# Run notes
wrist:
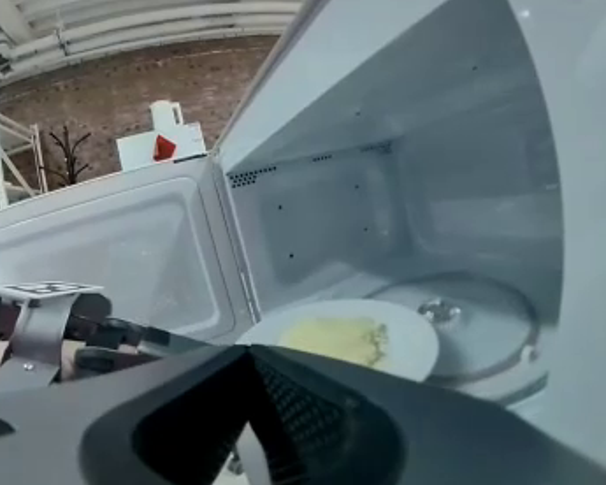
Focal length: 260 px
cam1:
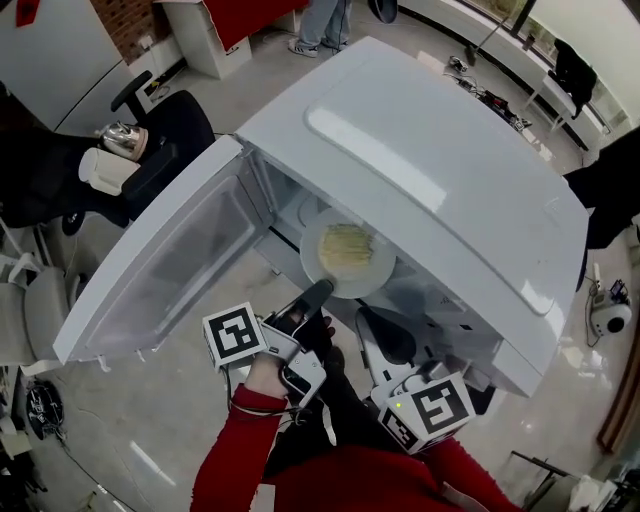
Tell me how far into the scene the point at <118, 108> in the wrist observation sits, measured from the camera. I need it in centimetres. 151.9
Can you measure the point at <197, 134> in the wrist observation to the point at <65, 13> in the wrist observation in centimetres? 158.6
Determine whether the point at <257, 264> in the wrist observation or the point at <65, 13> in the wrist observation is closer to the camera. point at <257, 264> in the wrist observation
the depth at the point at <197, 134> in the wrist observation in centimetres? 131.4
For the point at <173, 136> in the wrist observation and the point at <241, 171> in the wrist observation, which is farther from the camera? point at <173, 136> in the wrist observation
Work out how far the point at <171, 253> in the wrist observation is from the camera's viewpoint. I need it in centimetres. 28.1
